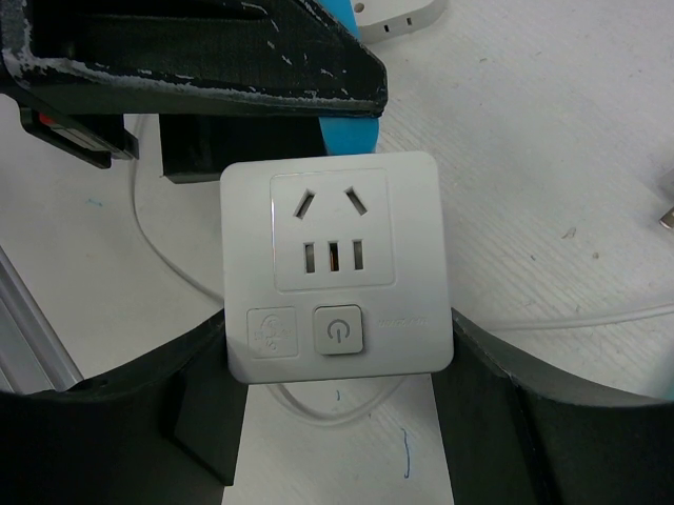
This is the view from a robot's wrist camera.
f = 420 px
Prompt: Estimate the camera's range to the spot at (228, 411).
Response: 0.112 m

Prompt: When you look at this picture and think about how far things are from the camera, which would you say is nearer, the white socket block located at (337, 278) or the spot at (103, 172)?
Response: the white socket block located at (337, 278)

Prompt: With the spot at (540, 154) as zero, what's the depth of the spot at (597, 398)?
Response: -0.142 m

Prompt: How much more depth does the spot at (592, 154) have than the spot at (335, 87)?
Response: 0.093 m

